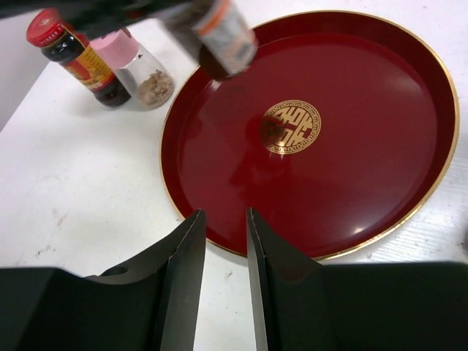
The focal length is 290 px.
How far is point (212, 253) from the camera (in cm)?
29.5
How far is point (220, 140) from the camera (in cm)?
34.5
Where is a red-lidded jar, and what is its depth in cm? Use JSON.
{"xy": [67, 47], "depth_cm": 35.0}
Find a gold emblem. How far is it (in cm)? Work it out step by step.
Pixel: (289, 126)
Opposite edges: (260, 127), (320, 127)
Span in pixels = 320 - 260 = 60 px
Actual span ≈ 6.7 cm
Depth = focal length · actual span / span in pixels = 290 · 6.7 / 60 = 32.4 cm
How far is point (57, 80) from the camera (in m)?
0.55
